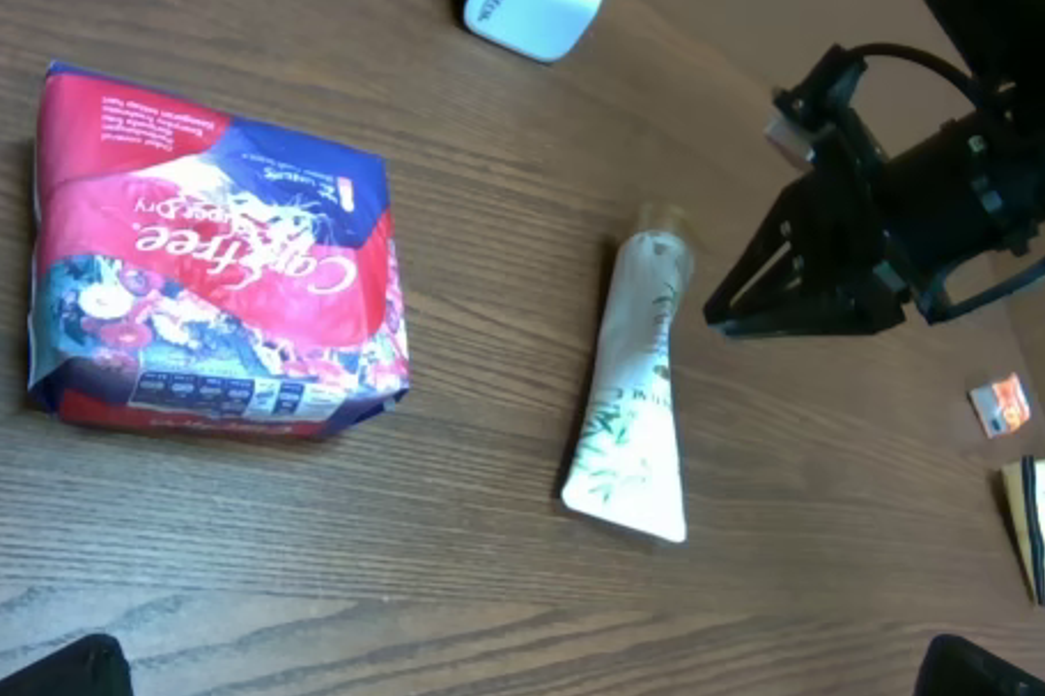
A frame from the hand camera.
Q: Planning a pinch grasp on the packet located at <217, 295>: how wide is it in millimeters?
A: roughly 126 millimetres
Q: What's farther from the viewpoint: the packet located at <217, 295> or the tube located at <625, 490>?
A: The tube is further.
